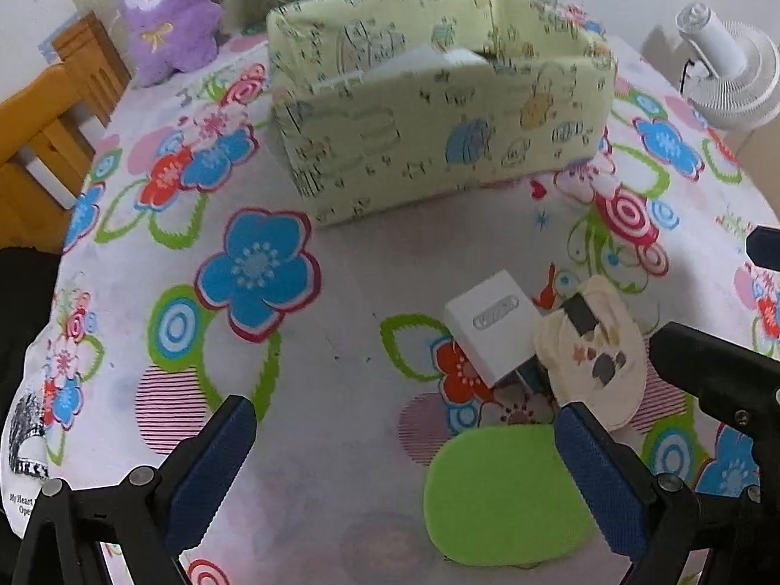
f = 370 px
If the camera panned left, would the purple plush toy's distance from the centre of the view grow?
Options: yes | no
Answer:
no
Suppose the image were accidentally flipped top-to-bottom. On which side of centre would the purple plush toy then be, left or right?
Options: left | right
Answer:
left
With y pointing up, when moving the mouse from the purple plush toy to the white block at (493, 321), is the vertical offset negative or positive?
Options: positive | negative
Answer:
negative
